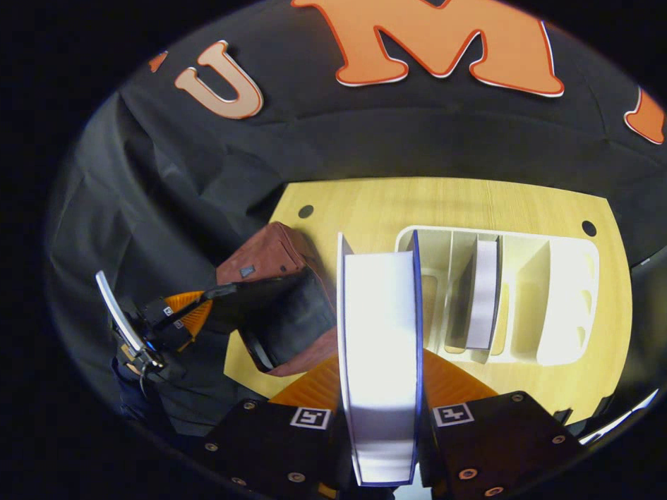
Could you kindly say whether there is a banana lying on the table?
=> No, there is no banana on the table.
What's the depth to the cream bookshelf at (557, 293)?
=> Around 0.216 m.
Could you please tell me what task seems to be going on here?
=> Moving books with a gripper
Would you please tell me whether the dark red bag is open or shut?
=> Open
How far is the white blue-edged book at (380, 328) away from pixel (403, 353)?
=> Around 0.018 m.
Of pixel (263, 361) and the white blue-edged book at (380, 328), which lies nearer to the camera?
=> The white blue-edged book at (380, 328).
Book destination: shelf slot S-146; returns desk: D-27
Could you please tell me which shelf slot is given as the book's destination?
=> The book's destination is shelf slot S-146.
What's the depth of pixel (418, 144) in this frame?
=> Around 0.448 m.
